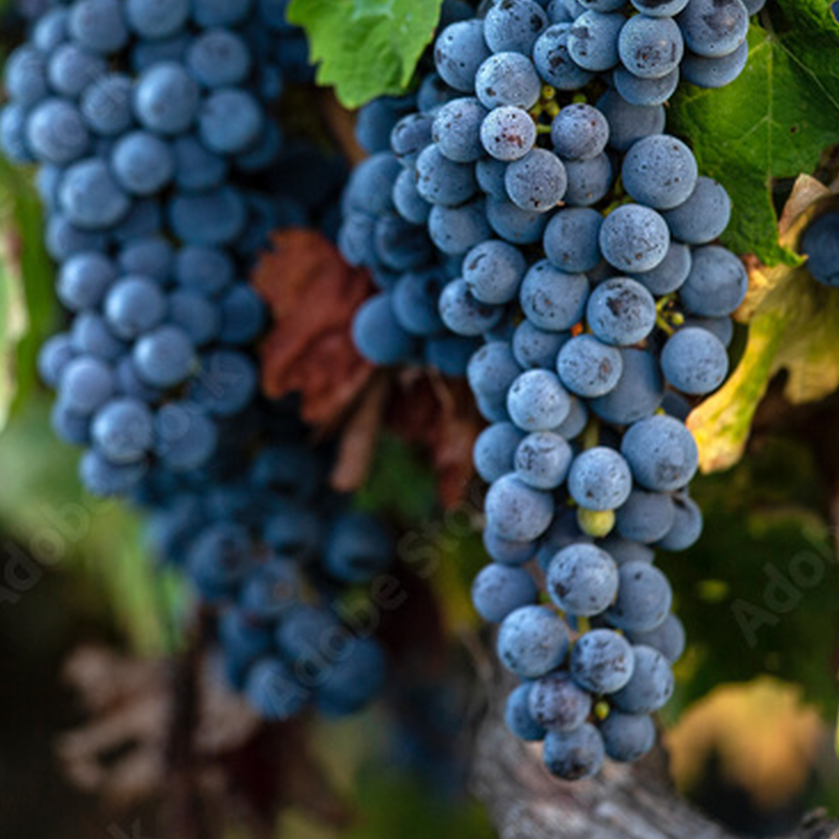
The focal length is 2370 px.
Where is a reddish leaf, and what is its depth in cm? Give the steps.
Pixel: (312, 325)
Edges: (298, 229), (325, 426)
Apparent size = √((325 - 298)² + (426 - 229)²) = 199 px
True size ≈ 3.9 cm
Depth = focal length × true size / apparent size = 2370 × 3.9 / 199 = 46.4 cm
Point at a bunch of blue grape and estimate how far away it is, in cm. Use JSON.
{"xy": [188, 186], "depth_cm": 47.9}
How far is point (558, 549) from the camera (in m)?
0.40
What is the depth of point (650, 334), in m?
0.40
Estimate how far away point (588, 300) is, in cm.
39.9
